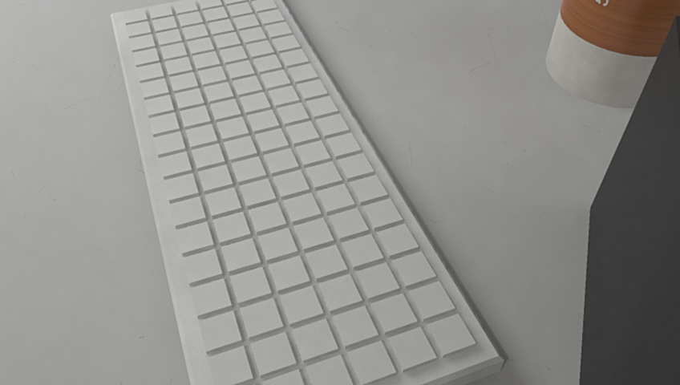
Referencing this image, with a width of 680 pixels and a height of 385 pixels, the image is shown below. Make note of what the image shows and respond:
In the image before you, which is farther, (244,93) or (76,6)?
(76,6)

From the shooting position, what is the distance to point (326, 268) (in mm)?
289

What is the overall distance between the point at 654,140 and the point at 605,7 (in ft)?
0.514

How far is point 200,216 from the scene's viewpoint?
0.312m

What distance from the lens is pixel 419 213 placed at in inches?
13.18

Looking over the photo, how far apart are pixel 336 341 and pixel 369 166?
109 millimetres

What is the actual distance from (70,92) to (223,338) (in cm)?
24.2

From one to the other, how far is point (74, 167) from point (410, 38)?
10.07 inches

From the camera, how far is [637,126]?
0.890 feet

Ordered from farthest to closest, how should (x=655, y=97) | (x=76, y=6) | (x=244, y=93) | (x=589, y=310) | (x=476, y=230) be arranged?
(x=76, y=6) > (x=244, y=93) > (x=476, y=230) > (x=589, y=310) > (x=655, y=97)

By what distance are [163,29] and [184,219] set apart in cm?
18.9

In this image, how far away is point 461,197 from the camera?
343mm

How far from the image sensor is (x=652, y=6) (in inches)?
13.56

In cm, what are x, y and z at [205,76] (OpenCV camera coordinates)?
(-8.9, -7.7, 39.6)

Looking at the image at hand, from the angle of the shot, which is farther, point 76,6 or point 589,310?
point 76,6

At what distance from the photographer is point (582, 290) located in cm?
29.9

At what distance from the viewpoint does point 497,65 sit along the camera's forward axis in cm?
43.1

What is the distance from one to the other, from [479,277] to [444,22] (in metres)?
0.243

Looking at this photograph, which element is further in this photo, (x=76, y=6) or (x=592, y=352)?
(x=76, y=6)

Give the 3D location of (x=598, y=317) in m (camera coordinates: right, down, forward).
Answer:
(0.112, 0.054, 0.259)

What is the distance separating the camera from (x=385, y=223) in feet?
1.010

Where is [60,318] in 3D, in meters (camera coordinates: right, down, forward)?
(-0.136, 0.061, 0.290)

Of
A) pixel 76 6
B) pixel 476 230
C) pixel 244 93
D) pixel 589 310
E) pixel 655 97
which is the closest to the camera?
pixel 655 97
